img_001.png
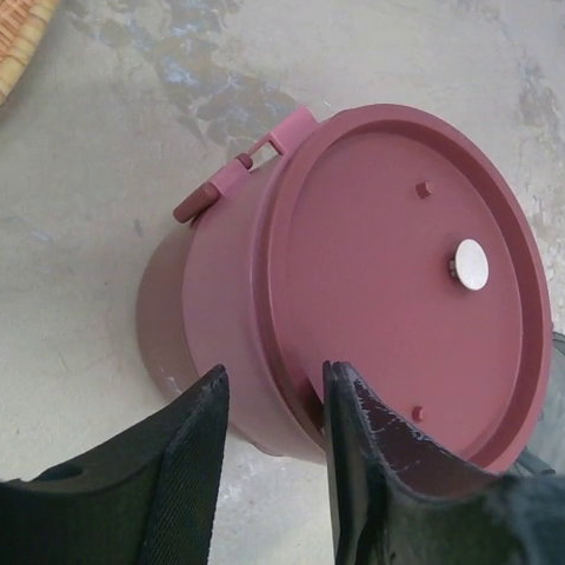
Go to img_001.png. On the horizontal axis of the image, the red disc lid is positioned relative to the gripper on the right.
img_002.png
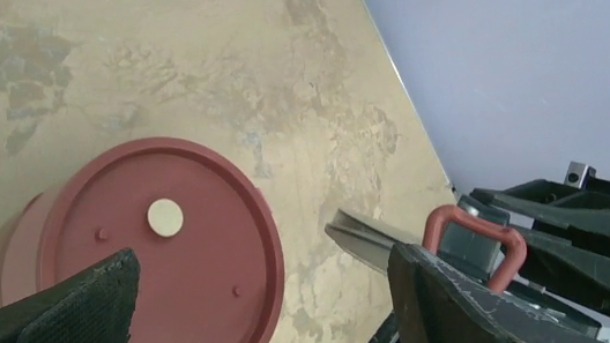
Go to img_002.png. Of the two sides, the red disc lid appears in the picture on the left.
